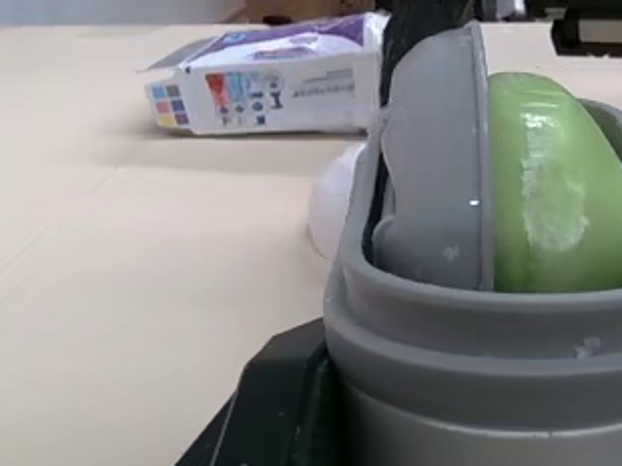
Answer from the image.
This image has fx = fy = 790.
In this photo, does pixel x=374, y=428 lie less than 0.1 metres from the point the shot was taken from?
Yes

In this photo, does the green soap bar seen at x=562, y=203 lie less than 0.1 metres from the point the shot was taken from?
Yes

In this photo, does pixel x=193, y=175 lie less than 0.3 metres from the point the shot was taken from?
No

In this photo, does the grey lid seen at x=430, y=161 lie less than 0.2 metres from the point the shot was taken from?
Yes

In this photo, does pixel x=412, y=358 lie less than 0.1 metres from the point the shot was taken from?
Yes

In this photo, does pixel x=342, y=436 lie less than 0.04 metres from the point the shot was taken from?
No

